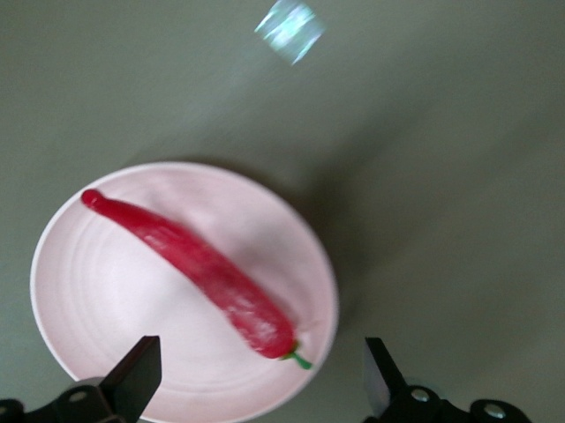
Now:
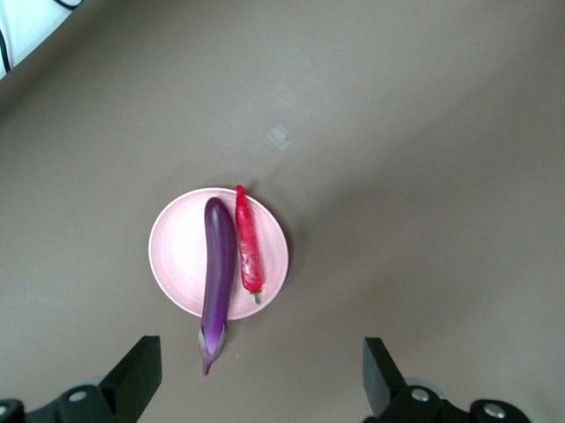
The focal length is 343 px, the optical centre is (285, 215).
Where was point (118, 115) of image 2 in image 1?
out of view
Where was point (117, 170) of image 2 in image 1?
out of view
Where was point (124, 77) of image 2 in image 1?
out of view
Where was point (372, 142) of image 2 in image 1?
[504, 16]
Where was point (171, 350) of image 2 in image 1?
out of view
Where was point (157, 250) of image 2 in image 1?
[59, 309]
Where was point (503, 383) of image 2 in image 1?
out of view
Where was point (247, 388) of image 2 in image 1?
out of view
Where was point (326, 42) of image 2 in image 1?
out of view
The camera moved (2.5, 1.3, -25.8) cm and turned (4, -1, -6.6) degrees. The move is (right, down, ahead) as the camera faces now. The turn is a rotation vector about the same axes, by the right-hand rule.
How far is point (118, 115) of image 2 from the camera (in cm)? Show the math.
Match in image 1: out of view, so can't triangulate
Estimated depth ≈ 46.7 cm
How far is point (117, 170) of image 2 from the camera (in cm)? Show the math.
Match in image 1: out of view, so can't triangulate
Estimated depth ≈ 48.5 cm
